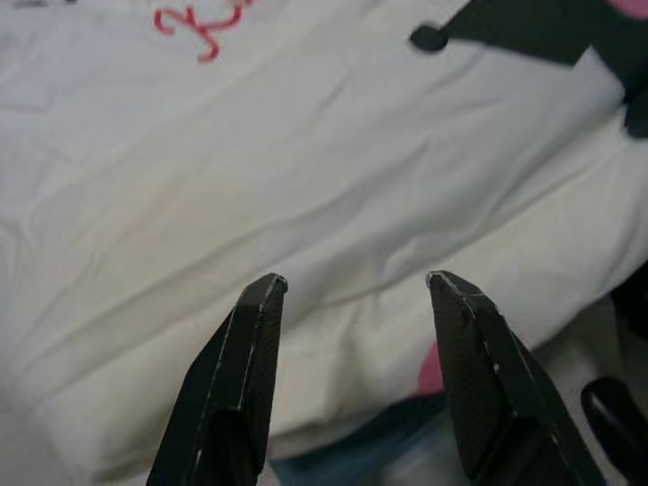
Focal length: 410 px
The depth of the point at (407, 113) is 19.3 cm.
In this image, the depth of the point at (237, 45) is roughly 21.0 cm.
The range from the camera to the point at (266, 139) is 19.1 cm.
